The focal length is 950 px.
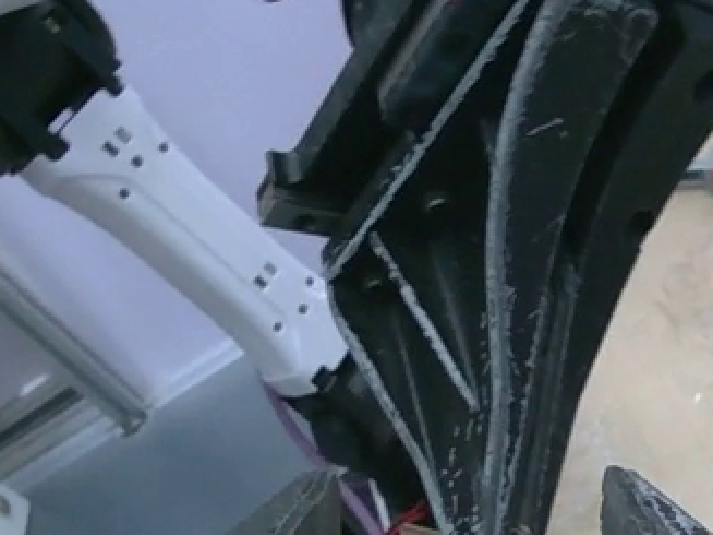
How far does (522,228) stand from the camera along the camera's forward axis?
0.18 m

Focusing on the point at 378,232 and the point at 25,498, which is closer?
the point at 378,232

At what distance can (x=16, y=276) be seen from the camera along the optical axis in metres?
0.84

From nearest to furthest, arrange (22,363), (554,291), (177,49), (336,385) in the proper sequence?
(554,291), (336,385), (177,49), (22,363)

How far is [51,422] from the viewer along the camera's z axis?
39.36 inches

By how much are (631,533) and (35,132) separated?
0.43m

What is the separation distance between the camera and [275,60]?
0.80 meters

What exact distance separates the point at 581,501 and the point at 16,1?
0.42 meters

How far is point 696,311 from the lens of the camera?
0.65 metres

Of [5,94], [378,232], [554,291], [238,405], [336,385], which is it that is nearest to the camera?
[554,291]

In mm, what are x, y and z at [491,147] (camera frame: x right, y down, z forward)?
(28, -24, 196)

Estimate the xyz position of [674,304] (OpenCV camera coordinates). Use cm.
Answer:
(22.9, 2.6, 66.2)

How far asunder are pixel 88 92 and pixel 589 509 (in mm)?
377

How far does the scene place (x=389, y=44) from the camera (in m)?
0.20

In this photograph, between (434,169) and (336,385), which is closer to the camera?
(434,169)

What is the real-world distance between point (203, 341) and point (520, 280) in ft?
2.46

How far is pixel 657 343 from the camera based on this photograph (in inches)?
25.39

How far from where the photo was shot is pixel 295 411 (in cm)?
58.8

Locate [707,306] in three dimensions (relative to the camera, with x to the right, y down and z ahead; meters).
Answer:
(0.246, 0.027, 0.642)

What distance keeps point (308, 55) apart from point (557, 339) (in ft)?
2.09

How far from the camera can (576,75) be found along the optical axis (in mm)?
175

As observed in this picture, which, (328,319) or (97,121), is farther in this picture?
(328,319)

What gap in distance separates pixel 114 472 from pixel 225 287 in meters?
0.41
